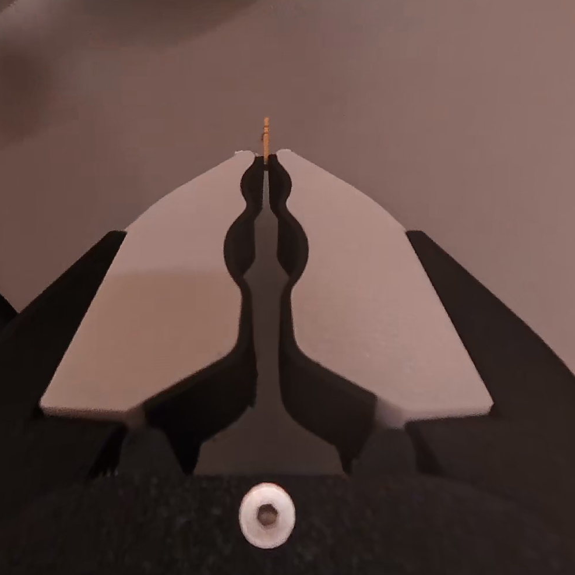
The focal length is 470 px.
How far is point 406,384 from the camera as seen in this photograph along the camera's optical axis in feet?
0.237

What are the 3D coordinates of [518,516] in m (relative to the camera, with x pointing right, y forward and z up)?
(0.024, 0.057, -0.023)

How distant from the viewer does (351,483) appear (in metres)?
0.059

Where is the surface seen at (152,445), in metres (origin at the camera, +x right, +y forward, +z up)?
(-0.017, 0.064, -0.018)

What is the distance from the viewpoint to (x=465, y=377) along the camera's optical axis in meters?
0.073

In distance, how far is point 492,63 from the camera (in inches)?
6.65

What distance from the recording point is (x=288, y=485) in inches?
2.30

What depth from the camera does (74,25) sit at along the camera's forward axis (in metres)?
0.239

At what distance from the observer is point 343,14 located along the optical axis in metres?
0.188

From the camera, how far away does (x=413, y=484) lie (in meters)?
0.059

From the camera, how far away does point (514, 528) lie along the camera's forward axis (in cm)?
5.6

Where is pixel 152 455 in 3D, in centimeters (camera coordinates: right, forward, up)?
(-1.7, 6.3, -1.9)
